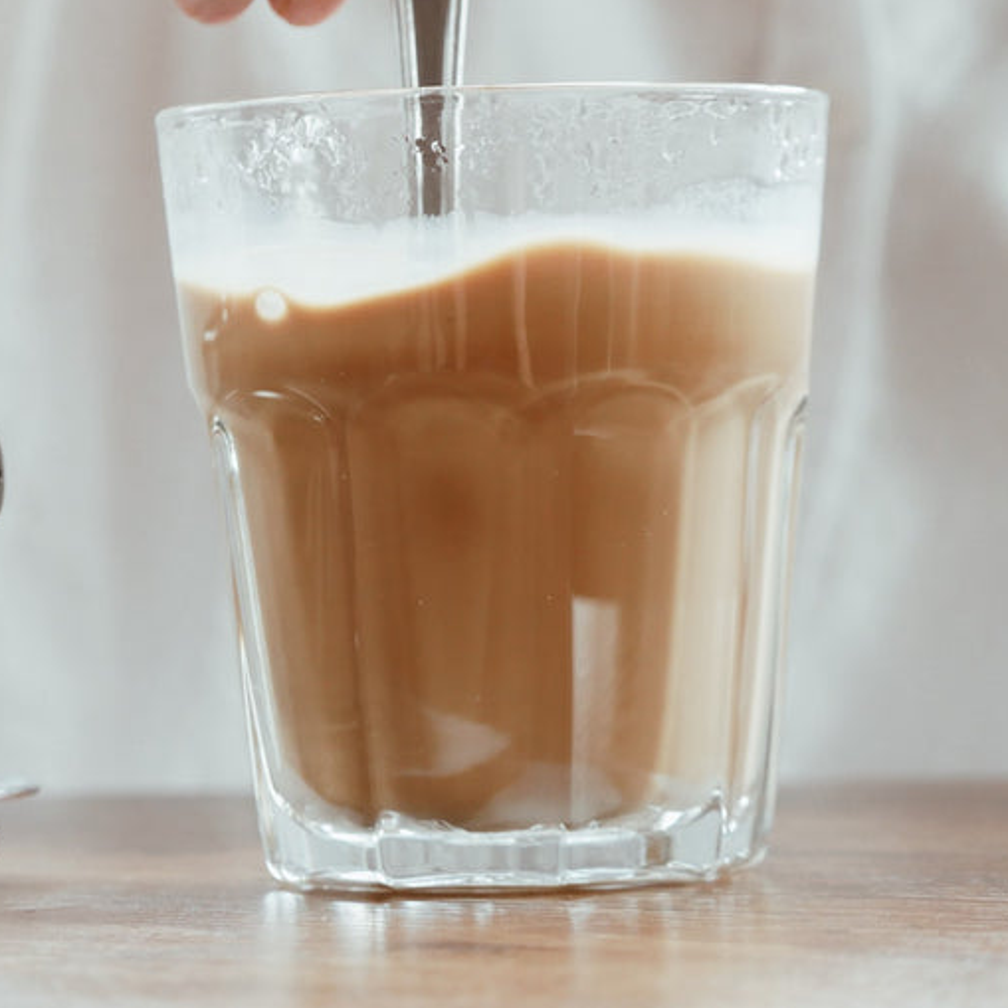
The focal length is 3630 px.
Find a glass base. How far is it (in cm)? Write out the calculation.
Pixel: (509, 850)
Endpoints: (266, 854), (765, 846)
Size in the image = sqrt((765 - 266)^2 + (854 - 846)^2) = 499 px
Real size ≈ 6.6 cm
Depth = focal length * real size / size in the image = 3630 * 6.6 / 499 = 48.0 cm
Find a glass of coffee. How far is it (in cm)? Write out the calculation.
Pixel: (505, 470)
Endpoints: (486, 92), (523, 884)
Size in the image = sqrt((523 - 486)^2 + (884 - 92)^2) = 793 px
Real size ≈ 10.5 cm
Depth = focal length * real size / size in the image = 3630 * 10.5 / 793 = 48.1 cm
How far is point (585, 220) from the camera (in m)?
0.472
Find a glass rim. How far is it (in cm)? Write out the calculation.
Pixel: (490, 88)
Endpoints: (155, 117), (818, 88)
Size in the image = sqrt((818 - 155)^2 + (117 - 88)^2) = 664 px
Real size ≈ 9.0 cm
Depth = focal length * real size / size in the image = 3630 * 9.0 / 664 = 49.2 cm
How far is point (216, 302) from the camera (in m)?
0.505
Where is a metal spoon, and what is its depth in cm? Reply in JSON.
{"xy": [430, 12], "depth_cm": 51.3}
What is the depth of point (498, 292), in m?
0.476
